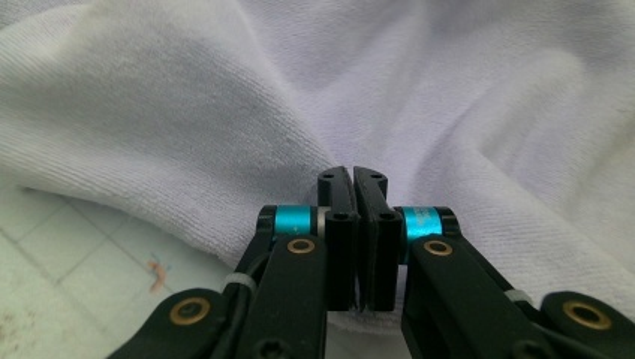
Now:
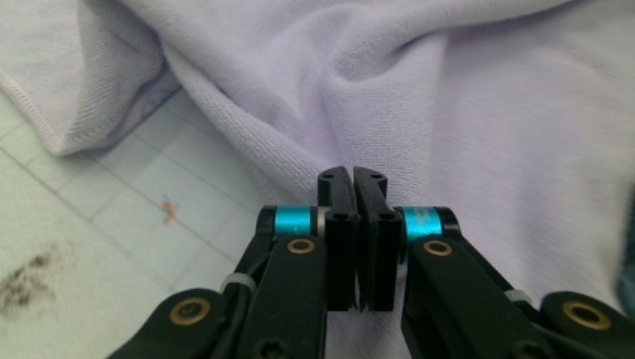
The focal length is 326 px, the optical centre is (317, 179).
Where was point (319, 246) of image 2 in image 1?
on the gripper
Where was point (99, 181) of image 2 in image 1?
[73, 230]
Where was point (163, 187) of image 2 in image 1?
[152, 243]
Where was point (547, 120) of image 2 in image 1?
[581, 184]
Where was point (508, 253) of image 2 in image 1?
hidden
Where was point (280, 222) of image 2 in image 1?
on the gripper
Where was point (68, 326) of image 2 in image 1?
out of view
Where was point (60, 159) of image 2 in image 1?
[26, 198]
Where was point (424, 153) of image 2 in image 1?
hidden
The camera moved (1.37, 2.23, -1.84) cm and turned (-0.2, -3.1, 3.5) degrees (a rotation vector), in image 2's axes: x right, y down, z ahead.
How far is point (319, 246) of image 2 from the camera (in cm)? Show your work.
Match in image 1: it moves with the camera, so can't triangulate
Depth ≈ 7.2 cm
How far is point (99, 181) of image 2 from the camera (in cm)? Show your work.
Match in image 1: (73, 230)
Lens distortion: small
Without the rotation = (73, 230) rotated by (0.2, 3.1, -3.5) degrees = (103, 241)
Disparity in y = 241 - 181 = 60 px
Pixels from centre = 241 - 179 = 62 px
Depth = (focal length × move down - pixels from centre × move ahead) / disparity = (326 × 2.23 - 62 × (-1.84)) / 60 = (726.98 - (-114.08)) / 60 = 841.06 / 60 = 14.0 cm
